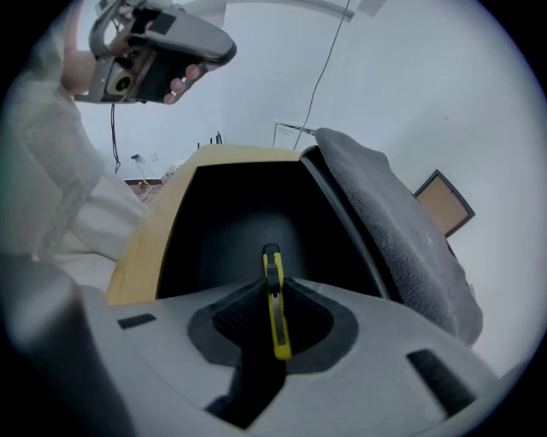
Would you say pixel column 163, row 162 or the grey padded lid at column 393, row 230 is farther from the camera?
Pixel column 163, row 162 is the farther one.
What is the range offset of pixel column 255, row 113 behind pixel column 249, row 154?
Looks like 42.4 cm.
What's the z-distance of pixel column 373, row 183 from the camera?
Around 9.2 cm.
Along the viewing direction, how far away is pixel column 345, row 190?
Somewhere near 9.2 cm.
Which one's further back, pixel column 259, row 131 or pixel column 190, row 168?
Pixel column 259, row 131 is further.
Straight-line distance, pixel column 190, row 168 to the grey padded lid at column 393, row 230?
About 29.2 cm apart.
